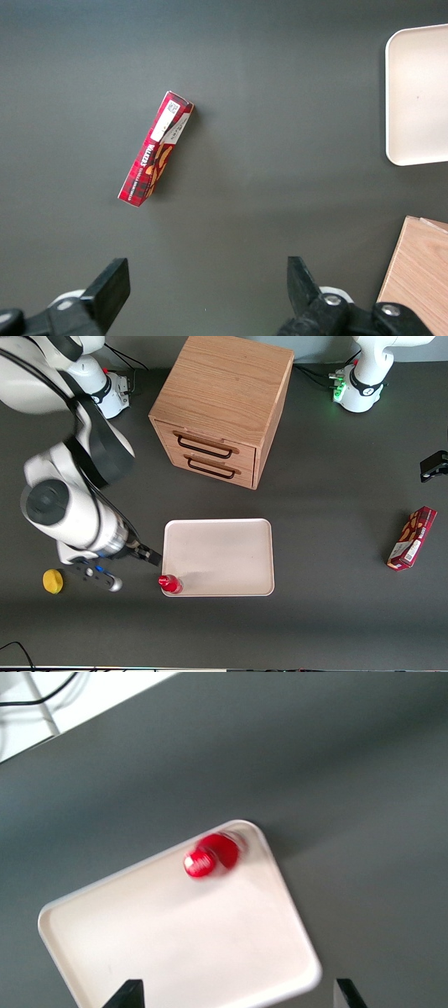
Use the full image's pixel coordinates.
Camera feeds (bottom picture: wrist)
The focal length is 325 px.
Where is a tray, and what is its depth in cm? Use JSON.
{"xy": [194, 949], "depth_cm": 49.4}
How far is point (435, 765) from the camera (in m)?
0.437
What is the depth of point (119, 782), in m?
0.472
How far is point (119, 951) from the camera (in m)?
0.504
